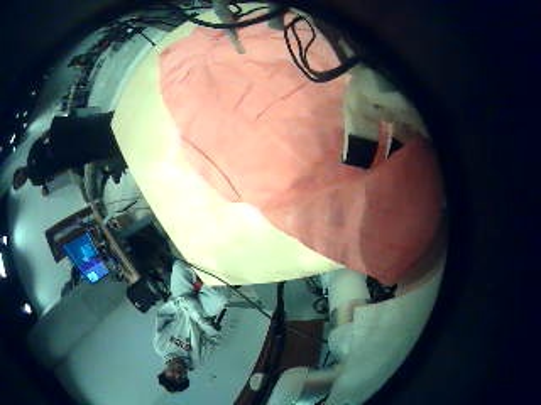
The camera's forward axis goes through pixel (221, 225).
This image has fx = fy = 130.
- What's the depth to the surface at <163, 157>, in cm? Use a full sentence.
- From the lens, the surface at <163, 157> is about 28 centimetres away.
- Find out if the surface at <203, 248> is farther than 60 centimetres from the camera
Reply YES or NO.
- NO.
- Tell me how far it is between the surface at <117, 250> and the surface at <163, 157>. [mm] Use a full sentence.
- The direct distance between the surface at <117, 250> and the surface at <163, 157> works out to 929 millimetres.
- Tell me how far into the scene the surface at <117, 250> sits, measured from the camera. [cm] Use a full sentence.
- Measured from the camera, the surface at <117, 250> is 80 centimetres away.
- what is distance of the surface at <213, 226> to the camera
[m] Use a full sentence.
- The surface at <213, 226> appears at a camera distance of 0.30 metres.
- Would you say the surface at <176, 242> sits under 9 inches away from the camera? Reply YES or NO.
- NO.
